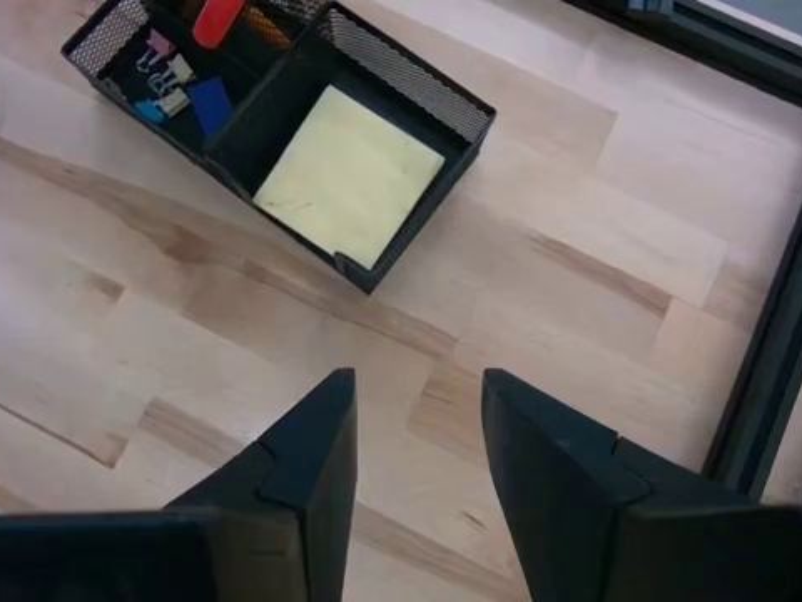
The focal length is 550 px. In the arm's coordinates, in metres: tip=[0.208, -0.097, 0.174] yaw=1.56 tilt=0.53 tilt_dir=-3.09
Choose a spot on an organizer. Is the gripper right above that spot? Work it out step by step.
Organizer: pixel (299, 47)
Where the gripper would land: (413, 391)
Error right in the image ~ -0.057 m
Error up in the image ~ 0.171 m
Image right, in the arm's axes = (cos(yaw), sin(yaw)) = (cos(1.56), sin(1.56)) = (0.011, 1.000)
Image up, in the arm's axes = (-sin(yaw), cos(yaw)) = (-1.000, 0.011)
Move = error right * image right + error up * image up = -0.057 * (0.011, 1.000) + 0.171 * (-1.000, 0.011) = (-0.172, -0.055) m
Target = tip + move = (0.208, -0.097) + (-0.172, -0.055) = (0.036, -0.152) m
Distance to move = sqrt((-0.172)**2 + (-0.055)**2) = 0.181 m
Lined up (within 0.02 m)? 0.181 >= 0.02, so no
